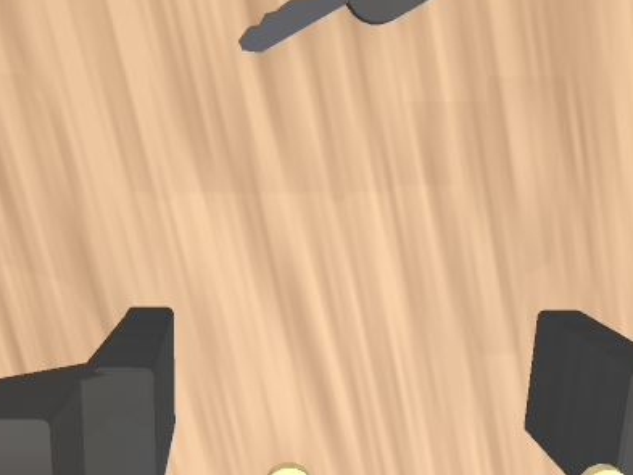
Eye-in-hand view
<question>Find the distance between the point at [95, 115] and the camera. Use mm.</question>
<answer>121</answer>
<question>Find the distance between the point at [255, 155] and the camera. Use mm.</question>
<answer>127</answer>
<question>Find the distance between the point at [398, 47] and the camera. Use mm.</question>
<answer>128</answer>
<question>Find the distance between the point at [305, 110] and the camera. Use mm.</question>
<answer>127</answer>
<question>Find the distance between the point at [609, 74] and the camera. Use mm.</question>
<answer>135</answer>
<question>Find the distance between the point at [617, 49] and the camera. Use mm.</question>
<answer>135</answer>
